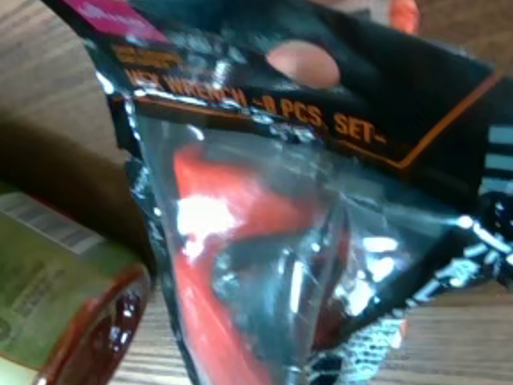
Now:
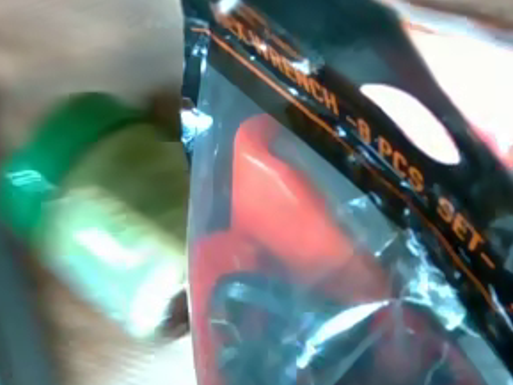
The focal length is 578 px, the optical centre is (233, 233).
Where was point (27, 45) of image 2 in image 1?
out of view
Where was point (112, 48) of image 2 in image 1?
out of view
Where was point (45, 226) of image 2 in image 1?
out of view
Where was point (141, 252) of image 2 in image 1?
out of view
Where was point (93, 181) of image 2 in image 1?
out of view
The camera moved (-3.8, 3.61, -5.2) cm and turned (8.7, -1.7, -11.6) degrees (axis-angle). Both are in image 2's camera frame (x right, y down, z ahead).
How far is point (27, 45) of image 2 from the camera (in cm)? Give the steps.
Same point in image 1: out of view, so can't triangulate
Depth by eye ≈ 27.8 cm
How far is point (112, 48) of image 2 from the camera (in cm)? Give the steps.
Same point in image 1: out of view, so can't triangulate
Depth by eye ≈ 24.9 cm
